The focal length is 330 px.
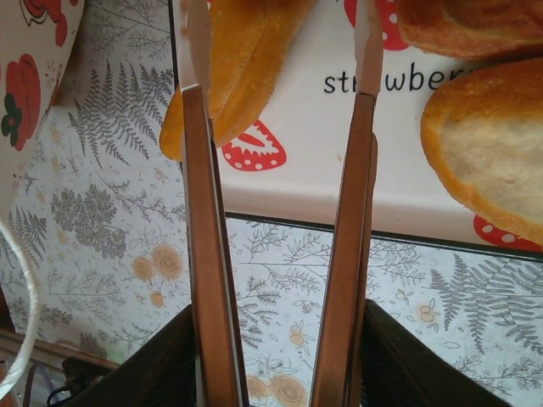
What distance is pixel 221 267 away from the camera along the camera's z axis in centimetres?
7.9

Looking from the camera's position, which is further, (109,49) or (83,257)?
(83,257)

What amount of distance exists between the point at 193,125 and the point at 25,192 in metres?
0.46

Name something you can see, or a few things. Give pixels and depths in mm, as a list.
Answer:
- pale-topped loaf [491,153]: 158 mm
- orange pastry [247,59]: 199 mm

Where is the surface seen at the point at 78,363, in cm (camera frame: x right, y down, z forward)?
(-28.1, 22.6, 47.2)

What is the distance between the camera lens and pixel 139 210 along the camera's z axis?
0.35 meters

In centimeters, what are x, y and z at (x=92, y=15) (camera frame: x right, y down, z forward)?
(-17.1, -18.1, 31.0)

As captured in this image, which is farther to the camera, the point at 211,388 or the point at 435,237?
the point at 435,237

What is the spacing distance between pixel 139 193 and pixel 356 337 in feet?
1.02

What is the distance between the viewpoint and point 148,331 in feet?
1.30

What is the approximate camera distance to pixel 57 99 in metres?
0.36

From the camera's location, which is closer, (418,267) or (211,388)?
(211,388)

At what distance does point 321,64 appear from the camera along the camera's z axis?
22.9cm

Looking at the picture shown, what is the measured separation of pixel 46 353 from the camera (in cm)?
51.6

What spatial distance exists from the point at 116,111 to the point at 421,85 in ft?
0.91

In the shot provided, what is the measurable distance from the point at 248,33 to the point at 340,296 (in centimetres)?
17.1

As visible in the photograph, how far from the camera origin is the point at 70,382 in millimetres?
468

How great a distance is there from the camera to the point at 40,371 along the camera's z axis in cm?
53.5
